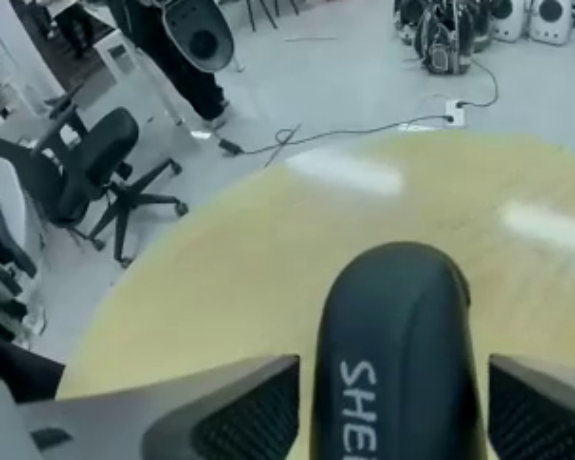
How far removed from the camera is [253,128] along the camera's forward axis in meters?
1.741

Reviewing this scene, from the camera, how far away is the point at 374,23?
2.130 meters

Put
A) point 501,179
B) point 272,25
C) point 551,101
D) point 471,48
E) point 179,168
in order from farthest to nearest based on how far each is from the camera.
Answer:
point 272,25, point 179,168, point 471,48, point 551,101, point 501,179

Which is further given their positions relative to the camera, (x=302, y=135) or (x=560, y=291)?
(x=302, y=135)

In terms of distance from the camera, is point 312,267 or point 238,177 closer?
point 312,267

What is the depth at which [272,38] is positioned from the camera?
262.3cm

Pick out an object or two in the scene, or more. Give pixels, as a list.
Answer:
- black case (395, 306)

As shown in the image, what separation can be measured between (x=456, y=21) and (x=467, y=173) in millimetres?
1603

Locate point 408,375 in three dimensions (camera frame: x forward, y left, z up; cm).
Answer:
(8.1, -3.6, -4.8)

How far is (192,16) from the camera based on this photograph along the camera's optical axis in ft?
4.255

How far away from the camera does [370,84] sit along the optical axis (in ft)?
5.177

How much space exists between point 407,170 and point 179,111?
2418mm

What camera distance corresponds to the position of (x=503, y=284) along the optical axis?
0.437 ft

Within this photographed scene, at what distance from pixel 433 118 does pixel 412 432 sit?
1466 mm

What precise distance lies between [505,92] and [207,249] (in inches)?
66.60

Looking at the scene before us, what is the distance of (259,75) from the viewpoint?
7.131 feet

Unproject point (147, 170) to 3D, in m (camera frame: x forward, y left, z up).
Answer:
(1.934, 0.947, 0.378)

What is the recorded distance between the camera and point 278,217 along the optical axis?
225 millimetres
